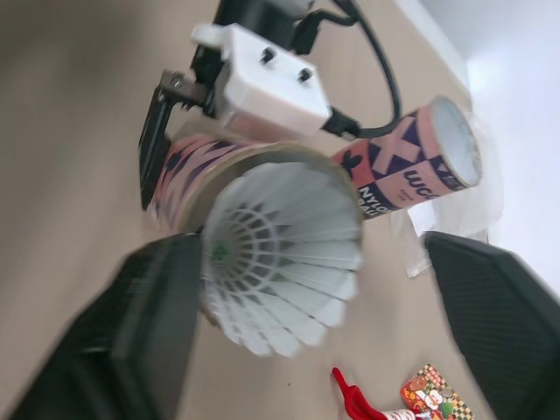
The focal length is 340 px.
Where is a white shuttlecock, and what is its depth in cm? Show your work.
Location: (310, 258)
Edges: (282, 163), (282, 354)
Span in pixels = 354 - 163 = 191 px
True span ≈ 7.5 cm
Distance from the camera = focal length * true span / span in pixels = 340 * 7.5 / 191 = 13.4 cm
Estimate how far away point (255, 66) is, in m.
0.14
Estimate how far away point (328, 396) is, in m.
0.28
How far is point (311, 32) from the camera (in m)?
0.22
